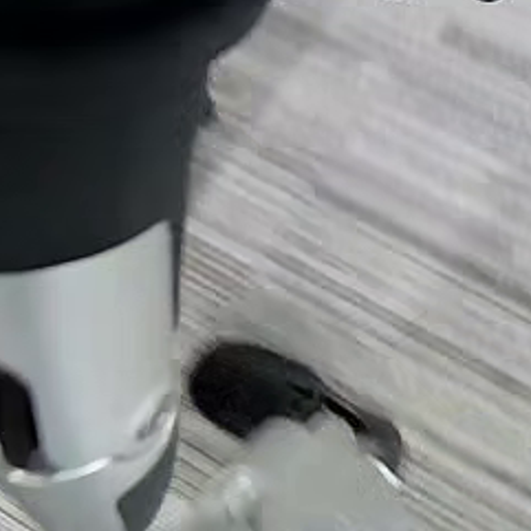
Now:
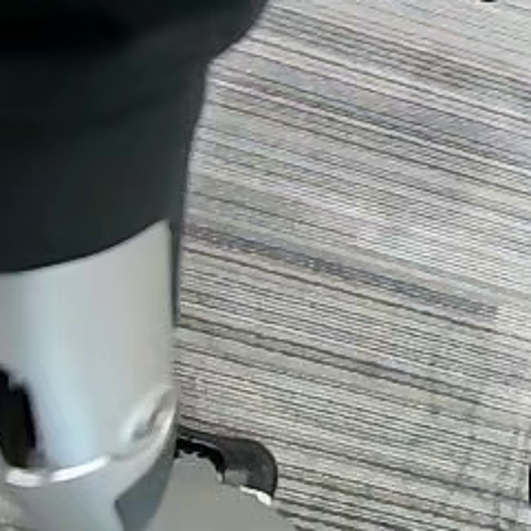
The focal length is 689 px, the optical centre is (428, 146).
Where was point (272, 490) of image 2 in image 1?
[393, 465]
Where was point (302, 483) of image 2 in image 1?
[425, 472]
